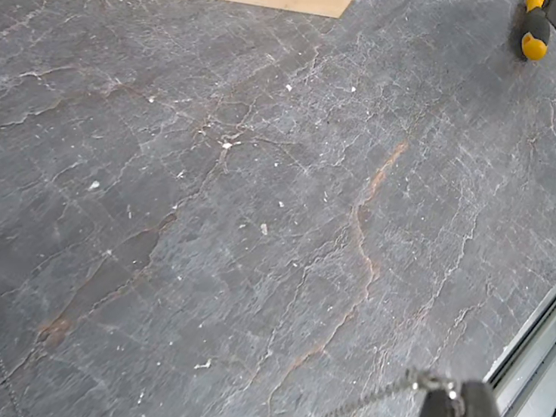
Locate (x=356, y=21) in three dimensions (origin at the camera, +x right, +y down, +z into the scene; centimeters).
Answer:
(6.6, -14.9, 42.1)

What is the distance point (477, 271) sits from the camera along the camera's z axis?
1.218ft

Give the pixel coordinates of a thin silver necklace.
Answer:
(424, 384)

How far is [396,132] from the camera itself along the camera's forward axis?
15.46 inches

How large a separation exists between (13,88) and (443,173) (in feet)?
0.900

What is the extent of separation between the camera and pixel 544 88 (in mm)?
491

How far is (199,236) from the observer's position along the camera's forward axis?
316 millimetres

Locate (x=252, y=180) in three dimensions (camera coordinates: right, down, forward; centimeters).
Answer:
(-1.2, -1.7, 33.8)

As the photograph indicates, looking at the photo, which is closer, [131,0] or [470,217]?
[131,0]

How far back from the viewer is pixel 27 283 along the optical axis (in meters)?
0.286

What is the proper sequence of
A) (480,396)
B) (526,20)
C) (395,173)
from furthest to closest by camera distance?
(526,20) > (395,173) > (480,396)

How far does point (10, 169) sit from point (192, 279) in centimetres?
9.7

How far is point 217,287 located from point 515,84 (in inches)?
13.85

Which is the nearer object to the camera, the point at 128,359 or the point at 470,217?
the point at 128,359

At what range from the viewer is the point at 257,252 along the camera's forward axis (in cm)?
32.3

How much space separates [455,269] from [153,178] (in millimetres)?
208

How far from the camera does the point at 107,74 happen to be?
0.332m

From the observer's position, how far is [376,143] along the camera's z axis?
38.2 centimetres
